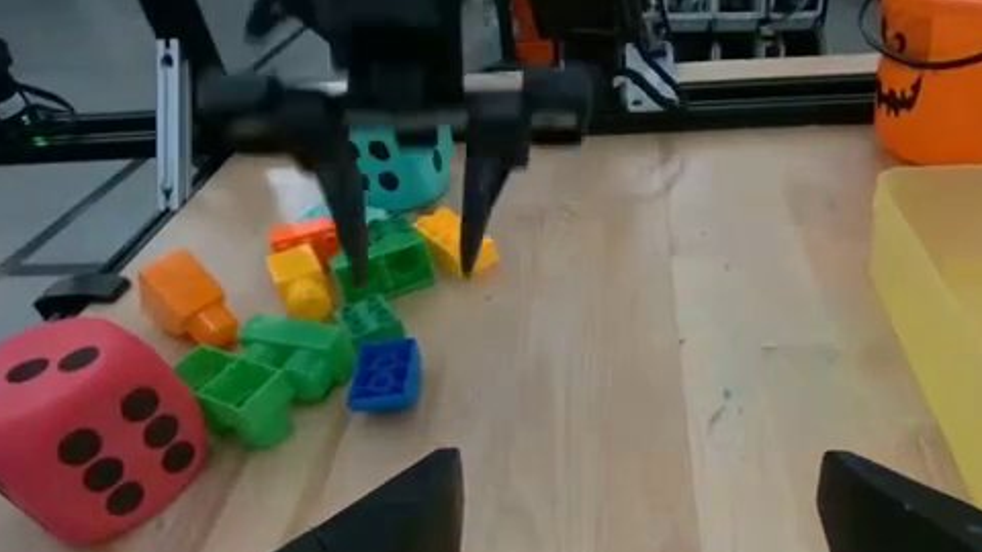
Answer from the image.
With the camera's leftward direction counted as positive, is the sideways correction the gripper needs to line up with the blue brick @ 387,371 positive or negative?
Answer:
positive
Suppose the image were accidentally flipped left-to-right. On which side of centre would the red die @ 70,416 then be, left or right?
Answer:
right
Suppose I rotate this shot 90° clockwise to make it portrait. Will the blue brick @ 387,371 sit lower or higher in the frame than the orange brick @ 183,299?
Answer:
lower
